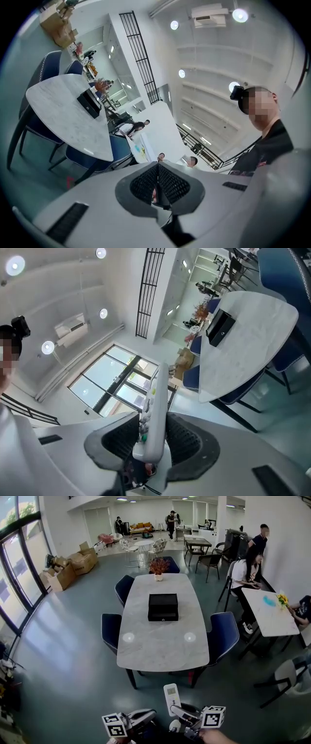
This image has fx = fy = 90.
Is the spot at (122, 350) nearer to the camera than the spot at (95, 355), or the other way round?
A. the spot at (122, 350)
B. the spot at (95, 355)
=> B
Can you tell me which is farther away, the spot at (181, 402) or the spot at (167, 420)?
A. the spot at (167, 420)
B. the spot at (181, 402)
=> B
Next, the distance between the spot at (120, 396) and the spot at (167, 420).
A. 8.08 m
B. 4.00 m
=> B
